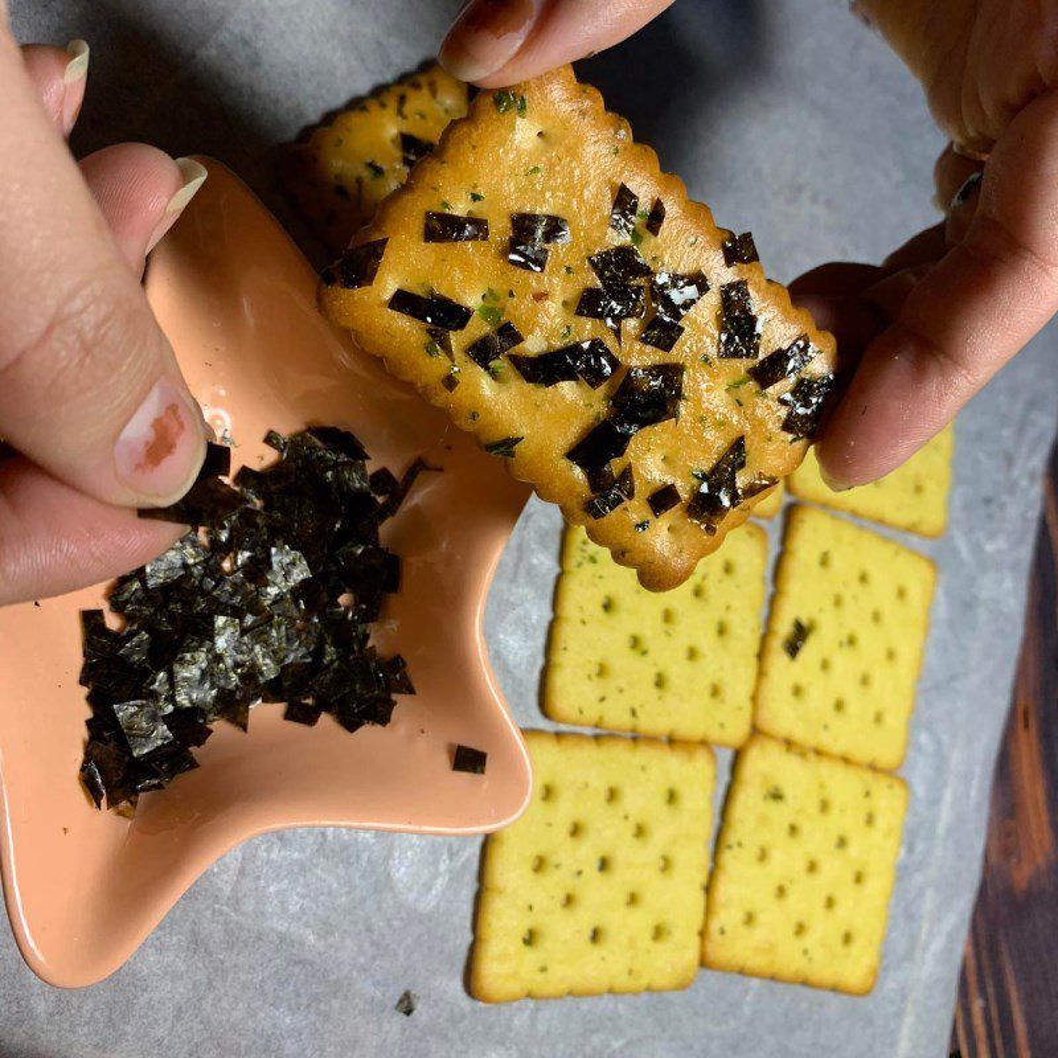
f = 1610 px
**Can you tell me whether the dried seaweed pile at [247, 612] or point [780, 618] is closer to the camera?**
Closer: the dried seaweed pile at [247, 612]

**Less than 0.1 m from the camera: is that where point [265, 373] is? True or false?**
False

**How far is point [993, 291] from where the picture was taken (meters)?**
About 0.217 m from the camera.

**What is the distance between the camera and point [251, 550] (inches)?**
It's 8.3 in away.

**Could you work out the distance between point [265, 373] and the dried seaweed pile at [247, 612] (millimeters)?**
Straight line: 32 mm.

